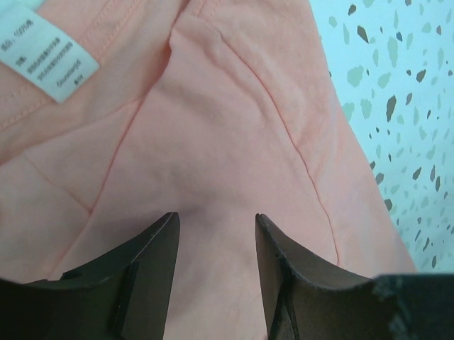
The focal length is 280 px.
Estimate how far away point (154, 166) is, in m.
0.15
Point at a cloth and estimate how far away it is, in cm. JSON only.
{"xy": [208, 118], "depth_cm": 16.1}
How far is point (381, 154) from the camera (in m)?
0.27
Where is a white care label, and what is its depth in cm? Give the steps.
Location: (35, 47)
Endpoints: (23, 76), (57, 28)
Size in pixels = √((57 - 23)² + (76 - 28)²) = 59 px
True size ≈ 2.6 cm
Depth = focal length × true size / size in pixels = 280 × 2.6 / 59 = 12.3 cm
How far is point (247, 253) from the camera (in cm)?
19.4
